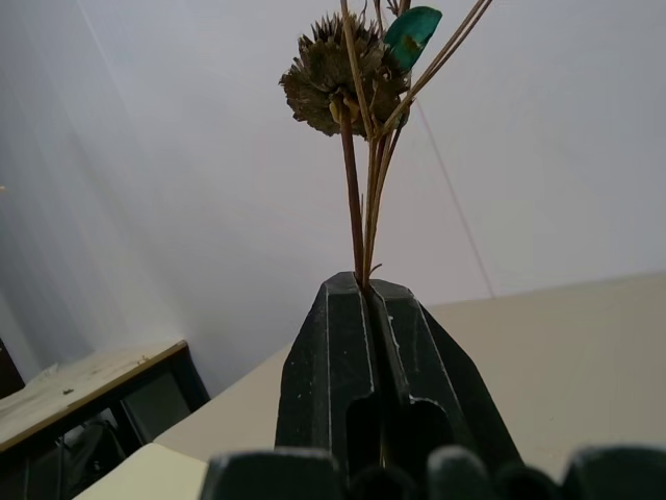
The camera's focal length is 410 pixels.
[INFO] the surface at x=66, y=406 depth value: 101.9 centimeters
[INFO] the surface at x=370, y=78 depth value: 9.6 centimeters
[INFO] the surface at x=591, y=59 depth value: 46.0 centimeters
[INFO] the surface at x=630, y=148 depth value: 46.4 centimeters
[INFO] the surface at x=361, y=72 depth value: 9.5 centimeters
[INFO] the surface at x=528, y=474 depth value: 4.8 centimeters
